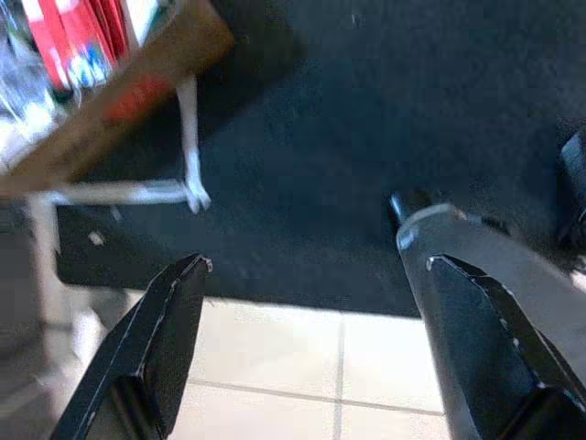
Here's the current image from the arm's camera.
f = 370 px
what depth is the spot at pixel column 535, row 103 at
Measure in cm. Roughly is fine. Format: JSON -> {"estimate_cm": 56}
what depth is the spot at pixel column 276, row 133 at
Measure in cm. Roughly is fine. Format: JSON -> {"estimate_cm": 64}
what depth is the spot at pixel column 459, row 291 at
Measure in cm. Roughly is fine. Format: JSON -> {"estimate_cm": 10}
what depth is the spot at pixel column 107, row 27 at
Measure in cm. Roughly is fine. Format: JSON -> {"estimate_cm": 50}
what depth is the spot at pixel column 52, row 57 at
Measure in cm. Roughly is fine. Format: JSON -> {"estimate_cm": 54}
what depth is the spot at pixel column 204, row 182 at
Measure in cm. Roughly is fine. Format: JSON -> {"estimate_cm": 67}
